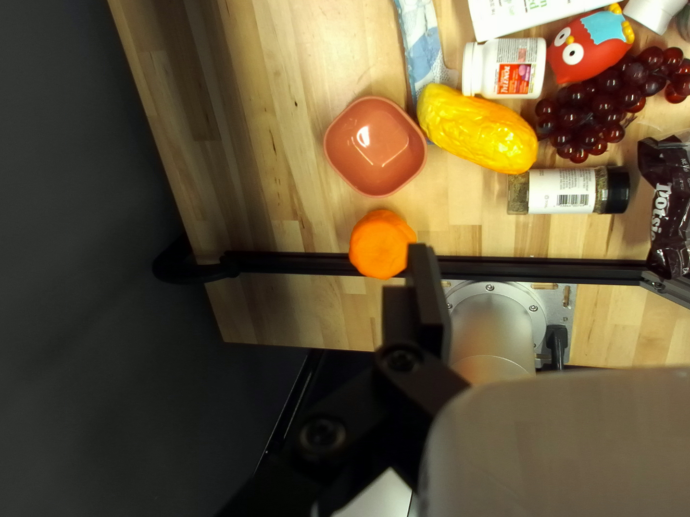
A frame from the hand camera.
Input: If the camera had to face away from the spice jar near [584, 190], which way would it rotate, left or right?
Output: Left
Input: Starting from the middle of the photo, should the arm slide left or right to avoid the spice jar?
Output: Left
